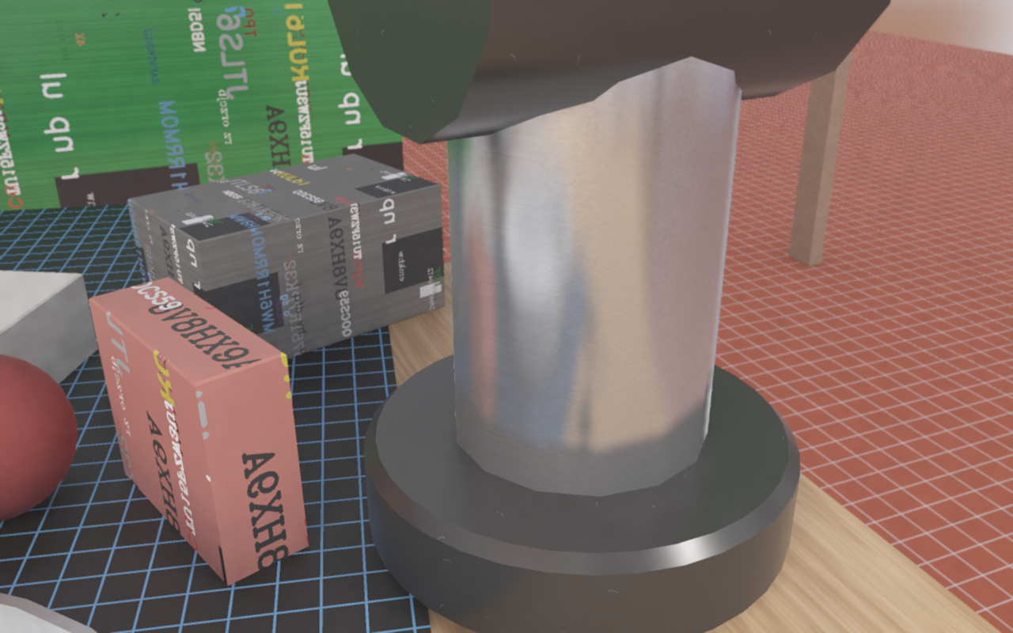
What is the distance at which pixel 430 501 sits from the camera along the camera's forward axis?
0.266 m

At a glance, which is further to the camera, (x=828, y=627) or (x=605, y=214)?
(x=828, y=627)

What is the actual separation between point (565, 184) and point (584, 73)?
31mm

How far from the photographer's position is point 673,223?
0.238m

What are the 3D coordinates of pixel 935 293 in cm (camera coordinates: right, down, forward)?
(94.2, -5.1, 202.9)

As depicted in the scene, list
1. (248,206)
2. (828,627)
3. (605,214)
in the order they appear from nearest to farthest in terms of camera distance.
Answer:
(605,214) < (828,627) < (248,206)

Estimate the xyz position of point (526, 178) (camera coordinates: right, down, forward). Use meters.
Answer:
(0.005, -0.035, 0.233)

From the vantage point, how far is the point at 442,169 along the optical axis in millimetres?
2951

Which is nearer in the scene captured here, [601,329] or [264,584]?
[601,329]

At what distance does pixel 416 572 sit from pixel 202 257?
7.00 inches

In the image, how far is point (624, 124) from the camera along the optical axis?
0.732ft

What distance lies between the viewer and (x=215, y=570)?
289 millimetres

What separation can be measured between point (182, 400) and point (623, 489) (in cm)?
13.0

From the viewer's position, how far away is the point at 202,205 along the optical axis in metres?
0.420

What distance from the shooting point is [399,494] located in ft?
0.887

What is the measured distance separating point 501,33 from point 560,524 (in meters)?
0.135

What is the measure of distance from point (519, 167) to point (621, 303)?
45 millimetres

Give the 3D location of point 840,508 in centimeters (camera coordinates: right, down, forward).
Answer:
(11.6, 6.7, 32.1)

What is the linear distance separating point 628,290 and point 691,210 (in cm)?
2.6

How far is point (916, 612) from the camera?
275mm

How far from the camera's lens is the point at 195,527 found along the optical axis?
29.2cm

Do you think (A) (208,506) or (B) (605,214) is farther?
(A) (208,506)

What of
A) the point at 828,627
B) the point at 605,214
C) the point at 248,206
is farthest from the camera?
the point at 248,206
